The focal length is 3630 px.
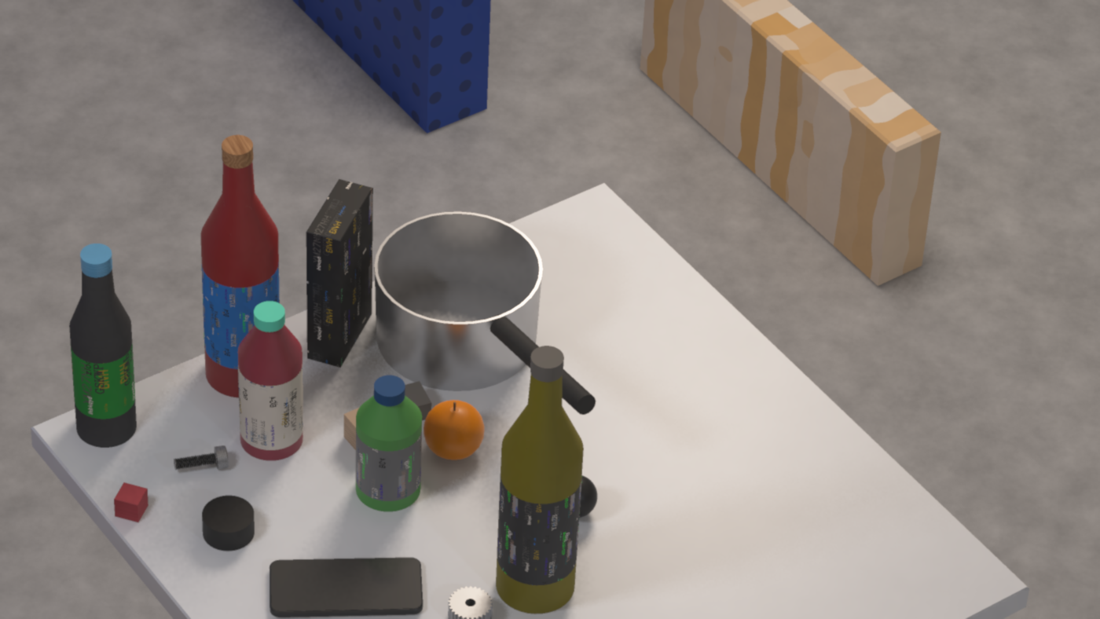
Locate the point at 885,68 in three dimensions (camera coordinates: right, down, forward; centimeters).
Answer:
(48.6, -34.8, 525.8)

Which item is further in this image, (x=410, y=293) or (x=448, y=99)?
(x=448, y=99)

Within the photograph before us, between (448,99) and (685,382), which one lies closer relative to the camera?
(685,382)

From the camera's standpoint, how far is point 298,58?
522.2 centimetres

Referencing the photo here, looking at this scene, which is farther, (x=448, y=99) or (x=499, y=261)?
(x=448, y=99)

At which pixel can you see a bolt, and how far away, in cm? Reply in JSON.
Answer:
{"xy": [204, 459], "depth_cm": 357.3}

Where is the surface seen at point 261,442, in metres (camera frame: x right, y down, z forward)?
(-0.284, 0.131, 3.580)

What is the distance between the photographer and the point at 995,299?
490.1 centimetres

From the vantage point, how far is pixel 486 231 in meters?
3.744

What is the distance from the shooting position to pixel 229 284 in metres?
3.556

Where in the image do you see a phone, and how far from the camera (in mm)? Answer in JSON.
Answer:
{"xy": [346, 587], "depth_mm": 3463}

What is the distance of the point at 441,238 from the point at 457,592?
0.460 metres

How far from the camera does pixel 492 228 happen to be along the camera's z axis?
12.265 ft

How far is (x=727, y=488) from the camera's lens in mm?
3592

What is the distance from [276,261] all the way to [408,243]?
0.674 feet

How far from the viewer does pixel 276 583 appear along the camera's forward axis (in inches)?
136.36

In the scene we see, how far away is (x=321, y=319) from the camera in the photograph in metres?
3.660

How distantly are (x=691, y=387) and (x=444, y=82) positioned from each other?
1.452 meters

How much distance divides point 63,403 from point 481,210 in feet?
2.190
